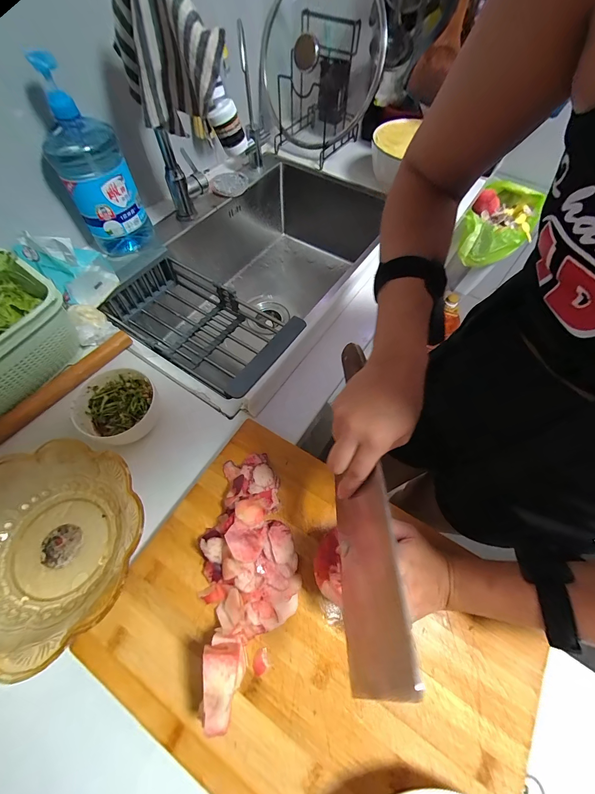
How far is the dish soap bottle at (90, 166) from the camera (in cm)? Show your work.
Edge pixels: (26, 52), (142, 247)
Physical size ≈ 39.8 cm
Size in pixels = sqrt((142 - 26)^2 + (247 - 52)^2) = 227 px
Focal length ≈ 310 px
Distance from the camera = focal length * physical size / size in pixels = 310 * 39.8 / 227 = 54.4 cm
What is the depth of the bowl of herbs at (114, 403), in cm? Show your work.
Edge pixels: (70, 411), (157, 411)
Physical size ≈ 12.2 cm
Size in pixels = 157 - 70 = 87 px
Distance from the camera = focal length * physical size / size in pixels = 310 * 12.2 / 87 = 43.5 cm
